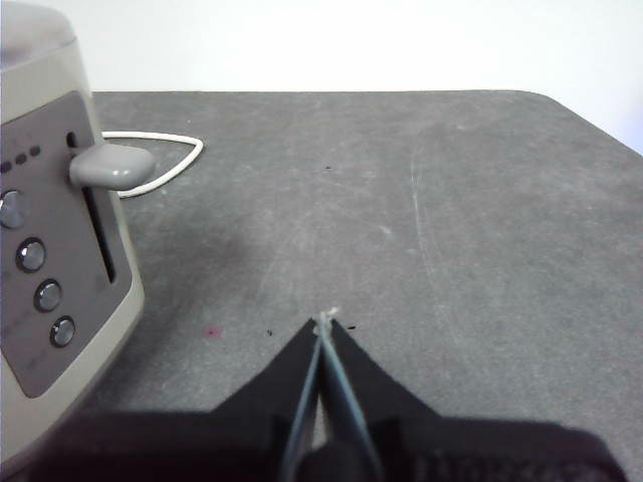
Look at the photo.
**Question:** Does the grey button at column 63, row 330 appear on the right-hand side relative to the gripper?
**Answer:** no

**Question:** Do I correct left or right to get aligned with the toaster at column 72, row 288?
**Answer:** From what I can see, left.

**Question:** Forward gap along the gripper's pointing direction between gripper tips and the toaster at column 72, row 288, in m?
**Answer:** Approx. 0.065 meters.

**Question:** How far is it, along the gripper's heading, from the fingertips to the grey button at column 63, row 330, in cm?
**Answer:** About 5.6 centimeters.

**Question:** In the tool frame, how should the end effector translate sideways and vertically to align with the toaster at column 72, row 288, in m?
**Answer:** It's 0.114 meters to the left and 0.021 meters down.

